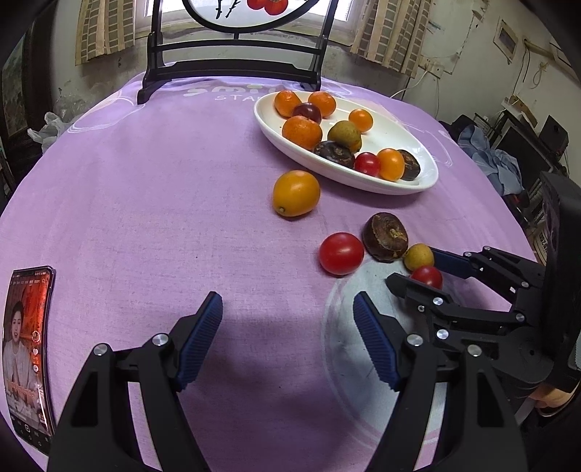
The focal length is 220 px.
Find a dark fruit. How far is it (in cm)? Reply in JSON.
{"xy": [384, 236], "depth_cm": 16.4}
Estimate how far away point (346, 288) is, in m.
0.153
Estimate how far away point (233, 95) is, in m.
0.311
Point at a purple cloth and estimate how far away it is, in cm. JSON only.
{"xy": [148, 210], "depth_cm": 15.8}
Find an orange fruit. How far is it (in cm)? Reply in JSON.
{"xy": [297, 190], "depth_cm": 16.4}
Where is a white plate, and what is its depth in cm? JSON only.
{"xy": [386, 133], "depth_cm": 32.3}
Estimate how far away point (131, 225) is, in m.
0.147
